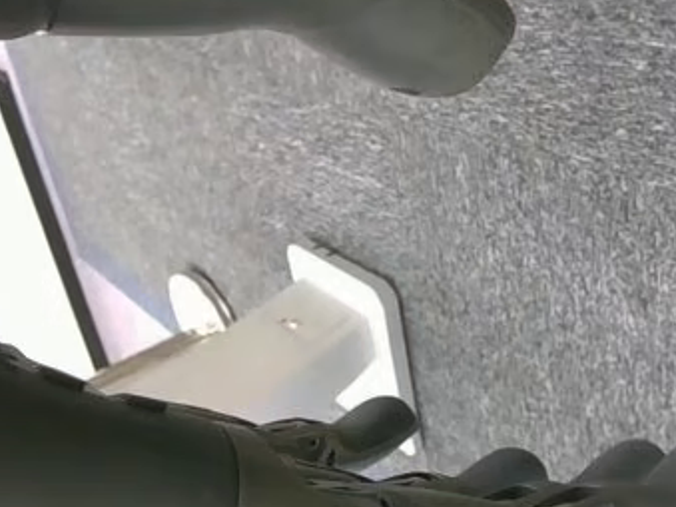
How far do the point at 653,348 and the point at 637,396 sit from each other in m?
0.078

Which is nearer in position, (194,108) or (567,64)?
(567,64)

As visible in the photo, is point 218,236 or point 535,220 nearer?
point 535,220

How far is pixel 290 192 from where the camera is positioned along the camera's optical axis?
4.834 feet

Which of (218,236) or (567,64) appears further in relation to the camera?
(218,236)

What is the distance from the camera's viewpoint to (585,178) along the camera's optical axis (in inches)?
34.17

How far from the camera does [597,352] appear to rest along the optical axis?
3.154ft

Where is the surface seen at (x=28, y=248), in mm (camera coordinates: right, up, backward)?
(-926, 17, -2862)

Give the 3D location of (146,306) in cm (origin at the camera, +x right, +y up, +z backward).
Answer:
(-50.4, -14.4, -249.1)

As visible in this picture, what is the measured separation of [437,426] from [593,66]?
0.721 m

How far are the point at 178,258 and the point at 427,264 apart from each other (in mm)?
1009

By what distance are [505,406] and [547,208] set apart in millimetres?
353

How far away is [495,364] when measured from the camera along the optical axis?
1.149 meters

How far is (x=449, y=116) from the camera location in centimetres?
102.3

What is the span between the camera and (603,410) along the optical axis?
99.4cm

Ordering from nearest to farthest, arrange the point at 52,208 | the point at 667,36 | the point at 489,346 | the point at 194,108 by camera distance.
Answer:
1. the point at 667,36
2. the point at 489,346
3. the point at 194,108
4. the point at 52,208

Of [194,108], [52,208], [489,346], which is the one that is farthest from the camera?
[52,208]

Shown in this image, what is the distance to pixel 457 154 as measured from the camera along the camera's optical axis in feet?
3.413

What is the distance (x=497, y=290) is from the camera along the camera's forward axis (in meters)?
1.082

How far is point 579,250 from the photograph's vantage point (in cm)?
92.0

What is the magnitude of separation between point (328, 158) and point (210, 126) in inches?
15.70

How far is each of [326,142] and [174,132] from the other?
589 mm

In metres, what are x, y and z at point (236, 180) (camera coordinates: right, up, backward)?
(-0.176, 0.134, -1.634)
